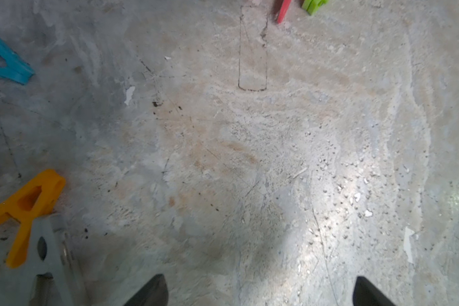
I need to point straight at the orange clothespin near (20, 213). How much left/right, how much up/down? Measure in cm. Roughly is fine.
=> left 13cm, then up 1cm
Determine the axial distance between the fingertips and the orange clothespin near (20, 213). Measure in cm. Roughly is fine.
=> about 3cm
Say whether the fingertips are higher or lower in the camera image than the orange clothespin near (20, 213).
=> lower
